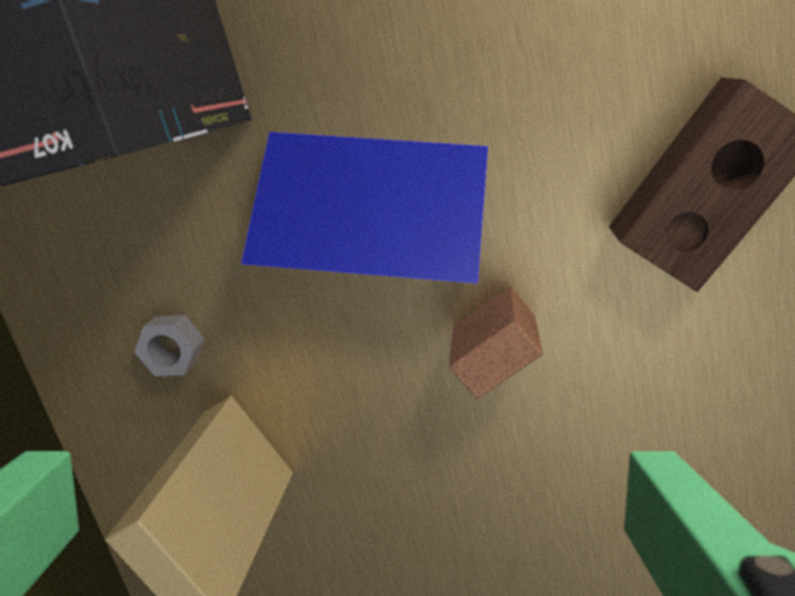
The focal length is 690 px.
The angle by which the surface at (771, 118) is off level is 0°.
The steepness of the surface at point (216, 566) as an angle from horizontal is 90°.
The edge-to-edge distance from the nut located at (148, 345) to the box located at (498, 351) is 151mm.
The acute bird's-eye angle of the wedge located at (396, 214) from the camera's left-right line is 3°.
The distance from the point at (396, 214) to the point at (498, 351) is 86mm.
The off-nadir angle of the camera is 20°.
